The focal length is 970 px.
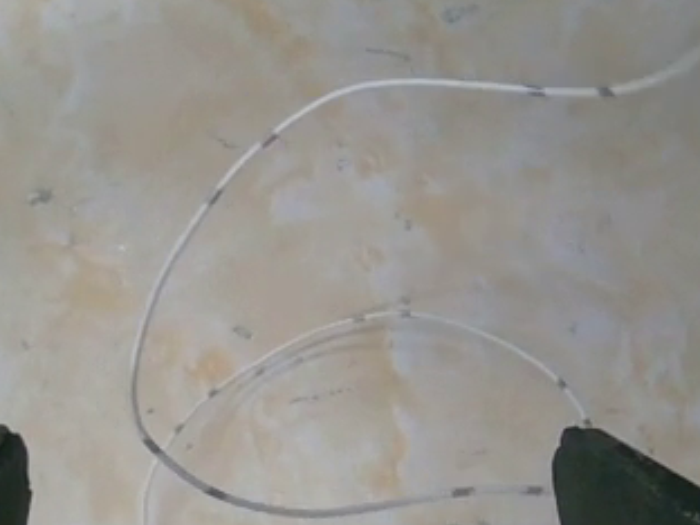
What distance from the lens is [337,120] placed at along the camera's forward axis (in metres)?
0.300

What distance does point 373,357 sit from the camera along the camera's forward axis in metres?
0.278

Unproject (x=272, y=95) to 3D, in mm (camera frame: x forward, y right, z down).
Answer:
(307, -25, -52)

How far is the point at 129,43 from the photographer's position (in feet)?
1.063

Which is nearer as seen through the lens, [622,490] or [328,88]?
[622,490]

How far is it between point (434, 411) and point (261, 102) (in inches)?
4.39

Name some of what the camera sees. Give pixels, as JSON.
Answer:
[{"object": "hair-thin whitish cable", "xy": [355, 510]}]

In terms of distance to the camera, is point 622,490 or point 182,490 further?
point 182,490

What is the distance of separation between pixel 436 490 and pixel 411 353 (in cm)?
3.9

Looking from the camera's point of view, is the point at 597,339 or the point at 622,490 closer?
the point at 622,490

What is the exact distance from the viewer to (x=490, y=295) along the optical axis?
10.84 inches

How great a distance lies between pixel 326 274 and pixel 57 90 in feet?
0.381

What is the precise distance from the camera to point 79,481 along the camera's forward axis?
28.7 centimetres

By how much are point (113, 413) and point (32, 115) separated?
107mm

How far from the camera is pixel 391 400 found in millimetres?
273

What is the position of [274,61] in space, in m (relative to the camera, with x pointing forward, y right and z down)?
(0.310, -0.024, -0.063)

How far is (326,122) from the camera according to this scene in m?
0.301

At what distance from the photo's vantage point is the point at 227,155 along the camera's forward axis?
12.01 inches
